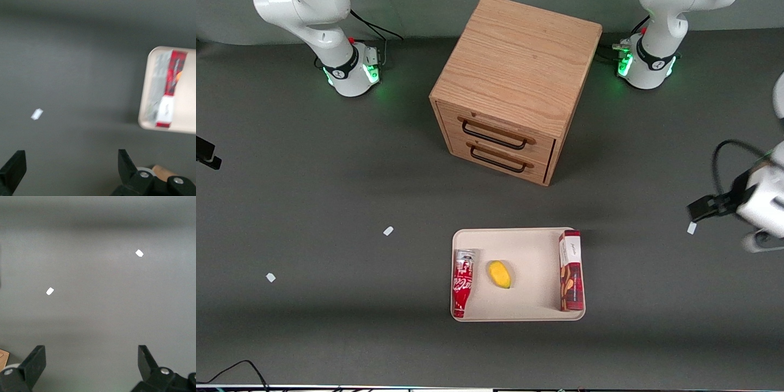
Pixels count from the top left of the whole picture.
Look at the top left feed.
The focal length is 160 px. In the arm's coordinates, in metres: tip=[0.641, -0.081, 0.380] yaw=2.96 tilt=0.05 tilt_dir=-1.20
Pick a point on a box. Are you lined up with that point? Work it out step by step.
Box: pixel (167, 87)
Going straight down, the gripper lands at: (81, 101)
Offset right in the image ≈ 0.235 m
Offset up in the image ≈ 0.050 m
Image right, in the arm's axes = (cos(yaw), sin(yaw)) = (cos(2.96), sin(2.96)) = (-0.984, 0.181)
Image up, in the arm's axes = (-sin(yaw), cos(yaw)) = (-0.181, -0.984)
Move = offset right × image right + offset up × image up = 0.235 × (-0.984, 0.181) + 0.050 × (-0.181, -0.984) = (-0.240, -0.007) m
Goal = tip + move = (0.641, -0.081) + (-0.240, -0.007) = (0.401, -0.088) m
Length of the move = √((-0.240)² + (-0.007)²) = 0.240 m
Lined up (within 0.02 m)? 0.240 ≥ 0.02, so no
